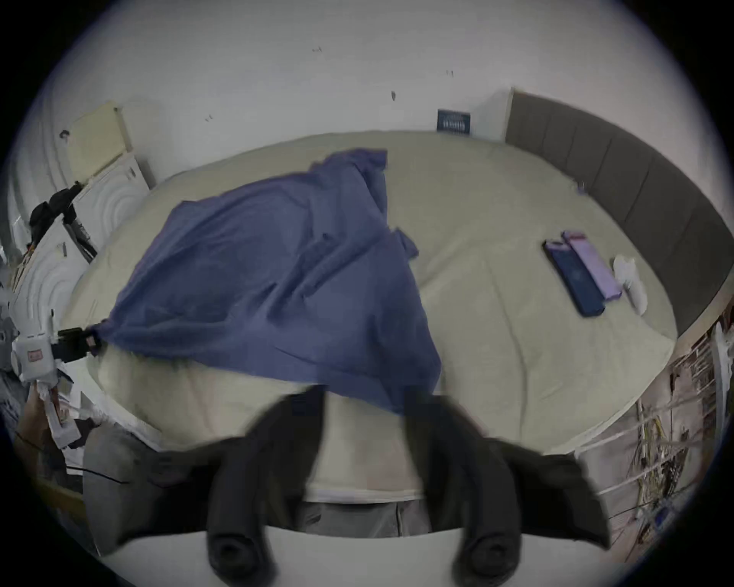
Relative to the camera, pixel 456,221 sits at a depth of 32 cm.
From the viewpoint of this photo, pixel 425,257 is 27 cm away.
From the lens, pixel 510,266 is about 26 cm away.
